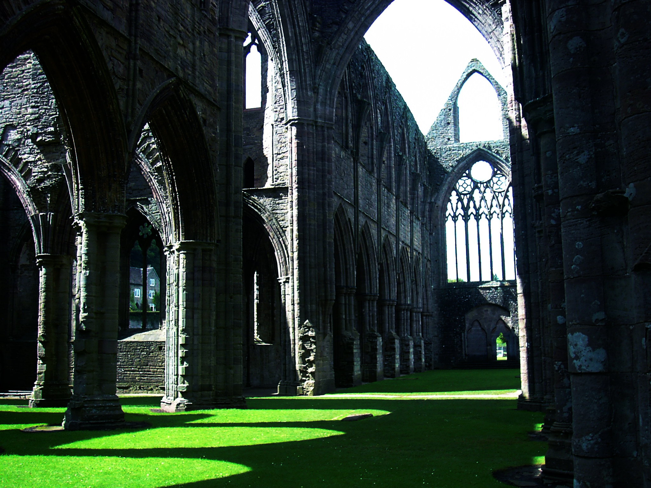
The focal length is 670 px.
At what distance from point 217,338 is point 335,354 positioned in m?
8.91

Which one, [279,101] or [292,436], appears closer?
[292,436]

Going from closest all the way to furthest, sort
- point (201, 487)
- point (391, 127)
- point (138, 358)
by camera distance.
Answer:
point (201, 487) < point (138, 358) < point (391, 127)

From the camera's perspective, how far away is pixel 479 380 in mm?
21906

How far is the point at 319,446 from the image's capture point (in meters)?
7.22

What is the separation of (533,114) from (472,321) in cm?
2808

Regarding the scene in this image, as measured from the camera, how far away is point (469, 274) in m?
33.2

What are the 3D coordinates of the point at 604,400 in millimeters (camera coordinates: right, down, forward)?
(1418, 794, 3426)

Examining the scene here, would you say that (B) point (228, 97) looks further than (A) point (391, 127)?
No

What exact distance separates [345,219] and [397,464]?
15.0 metres

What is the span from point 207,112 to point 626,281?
32.2 ft

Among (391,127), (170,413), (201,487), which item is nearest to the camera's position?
(201,487)

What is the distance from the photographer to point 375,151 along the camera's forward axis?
79.3 ft

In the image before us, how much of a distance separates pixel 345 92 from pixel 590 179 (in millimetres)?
18057

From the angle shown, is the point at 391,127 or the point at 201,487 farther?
the point at 391,127

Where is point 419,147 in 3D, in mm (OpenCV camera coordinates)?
(4525, -4632, 32344)

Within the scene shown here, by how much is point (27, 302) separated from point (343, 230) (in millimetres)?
9319

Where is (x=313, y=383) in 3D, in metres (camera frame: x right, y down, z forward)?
(-0.30, 3.39, 16.34)

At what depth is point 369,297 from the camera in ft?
75.4

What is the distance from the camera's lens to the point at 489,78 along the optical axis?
3297cm

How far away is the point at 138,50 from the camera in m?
9.95

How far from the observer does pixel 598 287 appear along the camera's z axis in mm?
3477

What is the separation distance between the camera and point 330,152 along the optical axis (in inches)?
696
